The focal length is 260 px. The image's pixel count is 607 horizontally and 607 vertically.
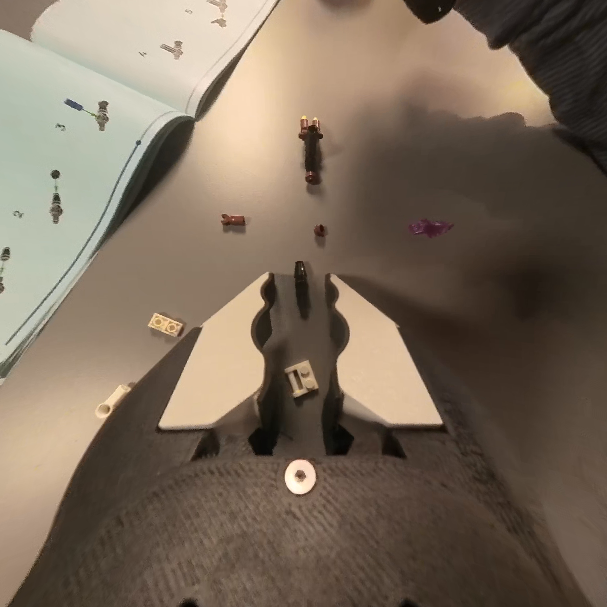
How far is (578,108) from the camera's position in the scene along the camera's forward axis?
0.166 m

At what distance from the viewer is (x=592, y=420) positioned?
14.9 centimetres

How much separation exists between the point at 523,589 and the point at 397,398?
0.120 feet

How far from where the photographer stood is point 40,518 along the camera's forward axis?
0.397ft

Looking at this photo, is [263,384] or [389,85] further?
[389,85]

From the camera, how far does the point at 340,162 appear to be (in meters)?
0.176

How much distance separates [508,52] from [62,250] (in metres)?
0.359

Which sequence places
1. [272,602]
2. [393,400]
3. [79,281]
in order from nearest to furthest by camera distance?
[272,602], [393,400], [79,281]

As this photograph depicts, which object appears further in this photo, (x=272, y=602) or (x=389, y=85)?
(x=389, y=85)

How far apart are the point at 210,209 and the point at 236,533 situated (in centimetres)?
16.2

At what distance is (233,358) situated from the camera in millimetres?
81

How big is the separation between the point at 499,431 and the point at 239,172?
0.223 meters

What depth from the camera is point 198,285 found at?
0.151 meters

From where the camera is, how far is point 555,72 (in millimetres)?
160

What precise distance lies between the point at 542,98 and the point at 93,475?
1.110ft

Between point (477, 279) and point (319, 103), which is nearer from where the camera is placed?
point (477, 279)

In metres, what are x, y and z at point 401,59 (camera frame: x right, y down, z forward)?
(0.077, -0.191, 0.200)

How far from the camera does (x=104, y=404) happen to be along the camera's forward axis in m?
0.127

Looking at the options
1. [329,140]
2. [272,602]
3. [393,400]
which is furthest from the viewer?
[329,140]

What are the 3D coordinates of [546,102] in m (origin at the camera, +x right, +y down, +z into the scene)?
(0.191, -0.158, 0.200)

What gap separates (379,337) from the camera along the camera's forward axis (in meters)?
0.090

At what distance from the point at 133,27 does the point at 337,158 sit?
176mm

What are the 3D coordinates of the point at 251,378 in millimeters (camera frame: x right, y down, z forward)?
(-15, 22, 75)
